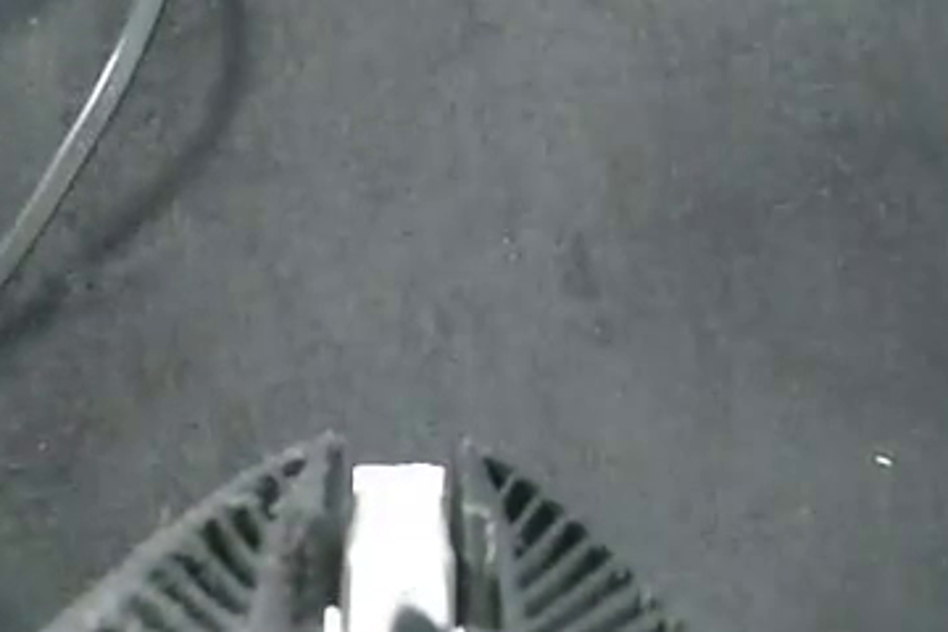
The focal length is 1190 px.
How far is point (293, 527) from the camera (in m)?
0.112
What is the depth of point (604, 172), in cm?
22.2
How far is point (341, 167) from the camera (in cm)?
22.3
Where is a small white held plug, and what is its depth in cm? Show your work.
Location: (388, 564)
Opposite edges: (341, 581), (454, 581)
Span in pixels = 454 - 341 = 113 px
Real span ≈ 1.1 cm
Distance = focal length × real span / span in pixels = 1190 × 1.1 / 113 = 11.6 cm
